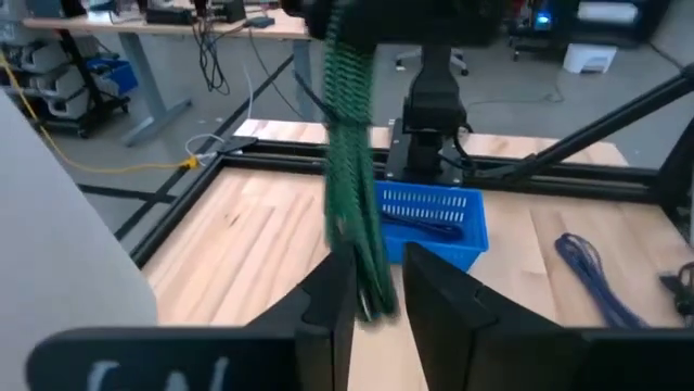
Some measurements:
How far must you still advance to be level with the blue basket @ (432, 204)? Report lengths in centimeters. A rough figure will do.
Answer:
The blue basket @ (432, 204): 38 centimeters.
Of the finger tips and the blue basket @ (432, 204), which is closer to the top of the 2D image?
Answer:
The blue basket @ (432, 204) is closer to the top edge than the finger tips.
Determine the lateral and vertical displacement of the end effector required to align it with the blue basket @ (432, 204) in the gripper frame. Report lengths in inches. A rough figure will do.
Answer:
Move the gripper 4 inches right and 5 inches down.
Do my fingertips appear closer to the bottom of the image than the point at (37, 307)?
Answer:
No.
